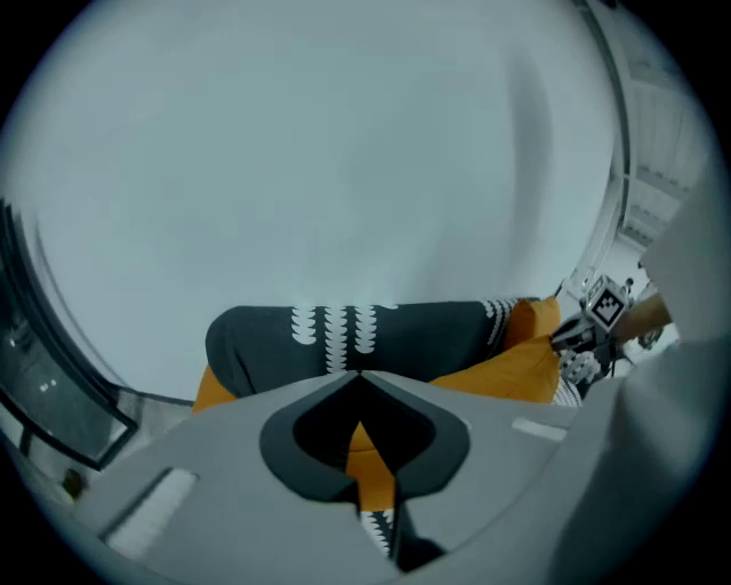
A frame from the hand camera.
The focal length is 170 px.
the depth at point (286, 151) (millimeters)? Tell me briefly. The distance from the camera to point (286, 151) is 226 mm.
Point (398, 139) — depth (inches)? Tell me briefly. Point (398, 139) is at a depth of 10.2 in.
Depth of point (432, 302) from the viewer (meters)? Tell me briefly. The estimated depth of point (432, 302) from the camera is 0.513 m.
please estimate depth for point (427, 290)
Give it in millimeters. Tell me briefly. Looking through the camera, point (427, 290) is about 482 mm away.
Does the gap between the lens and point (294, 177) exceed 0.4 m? no
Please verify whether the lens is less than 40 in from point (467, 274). yes
